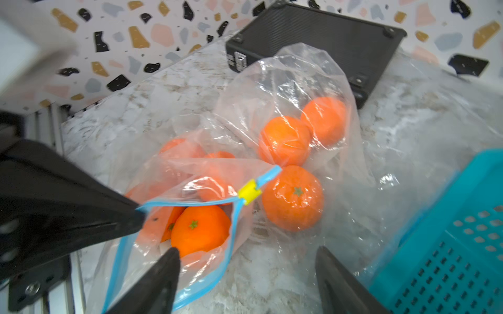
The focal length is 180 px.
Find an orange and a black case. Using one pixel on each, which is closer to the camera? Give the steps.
Orange: pixel (292, 194), depth ≈ 19.9 cm
Black case: pixel (359, 43), depth ≈ 33.1 cm
Compare the depths: 19.9 < 33.1
Closer: orange
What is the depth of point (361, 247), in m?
0.227
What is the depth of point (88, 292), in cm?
23.5
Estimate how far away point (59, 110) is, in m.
0.437
